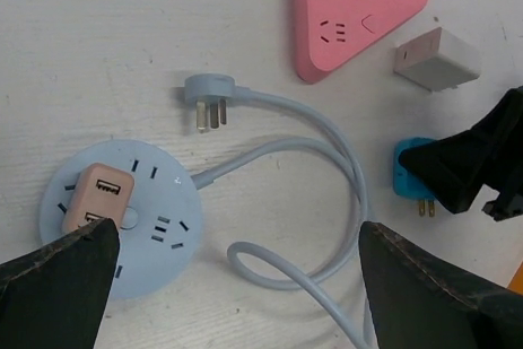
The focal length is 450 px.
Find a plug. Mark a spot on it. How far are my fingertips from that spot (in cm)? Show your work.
Where the fingertips would meet: pixel (236, 231), depth ≈ 14.9 cm
Plug: pixel (104, 188), depth ≈ 23.3 cm
Forward = object depth - fingertip depth = 23.3 - 14.9 = 8.4 cm
Right of the fingertips ≈ -7.2 cm
Down from the fingertips ≈ -1.3 cm
Total distance = √(forward² + right² + down²) = √(8.4² + (-7.2)² + (-1.3)²) = 11.1 cm
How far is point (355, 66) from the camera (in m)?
0.409
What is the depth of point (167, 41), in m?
0.332
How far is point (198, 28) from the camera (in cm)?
34.3
